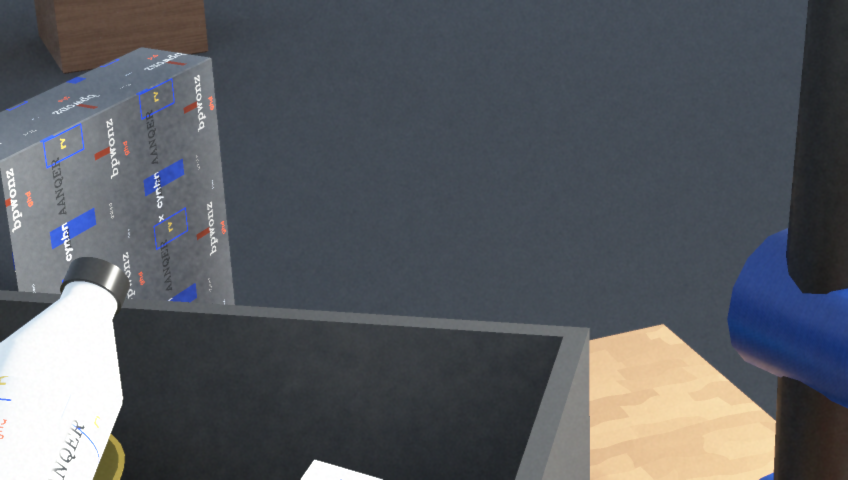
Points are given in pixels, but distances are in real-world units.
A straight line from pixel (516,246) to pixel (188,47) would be 52 in long.
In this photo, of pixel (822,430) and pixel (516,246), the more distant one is pixel (516,246).
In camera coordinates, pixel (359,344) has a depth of 36 in.
